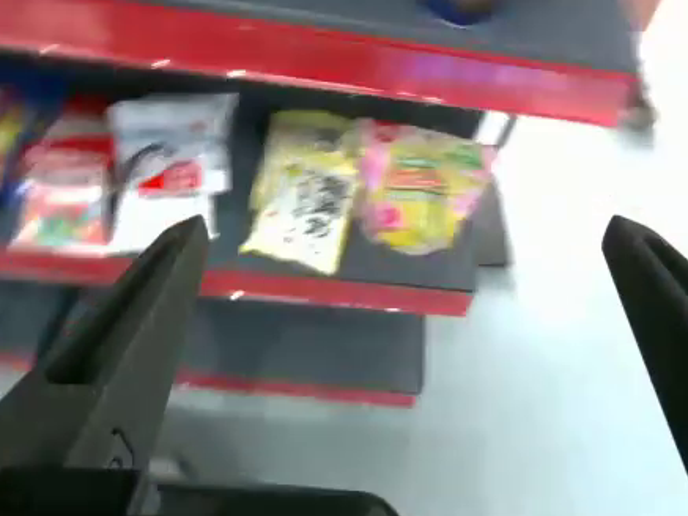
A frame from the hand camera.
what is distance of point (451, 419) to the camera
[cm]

119.0 cm

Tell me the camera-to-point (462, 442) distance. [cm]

117.2 cm

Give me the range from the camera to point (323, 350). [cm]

113.9 cm

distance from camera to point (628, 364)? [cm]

129.4 cm

